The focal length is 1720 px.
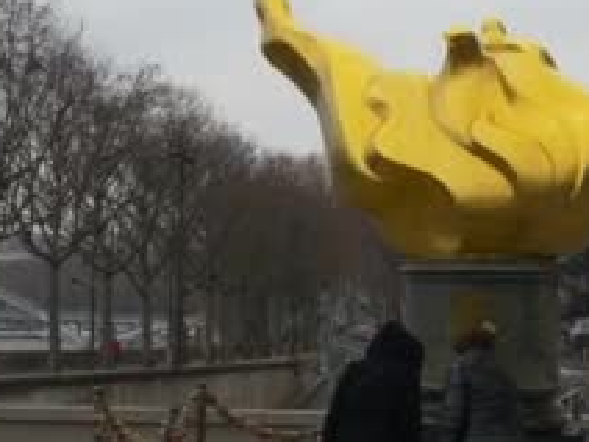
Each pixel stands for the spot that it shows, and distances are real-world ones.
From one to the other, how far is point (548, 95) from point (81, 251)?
47.1 meters

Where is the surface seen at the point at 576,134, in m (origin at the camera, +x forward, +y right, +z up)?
(13.60, 2.23, 0.68)

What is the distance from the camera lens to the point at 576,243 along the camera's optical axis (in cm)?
1389

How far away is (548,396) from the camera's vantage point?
1349 cm

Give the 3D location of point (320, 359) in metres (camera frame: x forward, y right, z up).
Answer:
(67.49, 1.03, -5.42)

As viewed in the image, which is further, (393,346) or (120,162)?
(120,162)

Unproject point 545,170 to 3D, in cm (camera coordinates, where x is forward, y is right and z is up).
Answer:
(1325, 194, 39)

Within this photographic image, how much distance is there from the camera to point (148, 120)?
61.9m

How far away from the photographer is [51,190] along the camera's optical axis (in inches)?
2066

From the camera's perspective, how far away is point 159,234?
229 ft

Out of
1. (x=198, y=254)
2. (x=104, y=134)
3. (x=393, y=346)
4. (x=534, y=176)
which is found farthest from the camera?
(x=198, y=254)

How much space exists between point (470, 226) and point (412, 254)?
0.69 metres

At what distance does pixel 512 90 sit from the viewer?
1394 centimetres

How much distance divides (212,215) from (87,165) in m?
17.8

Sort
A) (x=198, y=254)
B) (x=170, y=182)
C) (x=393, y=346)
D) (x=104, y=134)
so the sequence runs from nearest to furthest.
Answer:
(x=393, y=346) < (x=104, y=134) < (x=170, y=182) < (x=198, y=254)

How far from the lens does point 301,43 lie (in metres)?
14.9

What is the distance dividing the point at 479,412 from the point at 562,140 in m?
4.31

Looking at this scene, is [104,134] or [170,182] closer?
[104,134]

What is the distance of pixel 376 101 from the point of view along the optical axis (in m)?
14.1

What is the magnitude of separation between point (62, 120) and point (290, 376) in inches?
594

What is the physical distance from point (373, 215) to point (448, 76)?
1.31 meters

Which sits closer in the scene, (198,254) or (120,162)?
(120,162)

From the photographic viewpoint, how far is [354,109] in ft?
46.1
